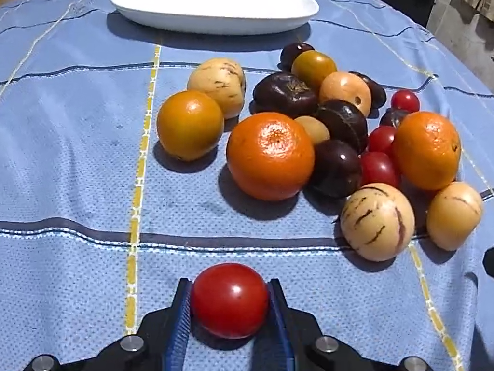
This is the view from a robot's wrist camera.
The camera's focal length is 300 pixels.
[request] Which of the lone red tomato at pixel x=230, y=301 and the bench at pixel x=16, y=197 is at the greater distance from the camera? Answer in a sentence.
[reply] Of the two, the lone red tomato at pixel x=230, y=301 and the bench at pixel x=16, y=197, the farther is the bench.
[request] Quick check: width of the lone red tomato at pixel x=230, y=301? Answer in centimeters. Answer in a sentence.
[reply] The physical width of the lone red tomato at pixel x=230, y=301 comes out to 3.0 cm.
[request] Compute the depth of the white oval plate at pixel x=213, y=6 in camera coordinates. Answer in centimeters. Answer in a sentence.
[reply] The white oval plate at pixel x=213, y=6 appears at a camera distance of 31.8 cm.
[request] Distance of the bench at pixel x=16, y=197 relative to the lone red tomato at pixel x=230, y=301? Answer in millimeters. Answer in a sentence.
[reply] Taking depth into account, the lone red tomato at pixel x=230, y=301 and the bench at pixel x=16, y=197 are 142 mm apart.
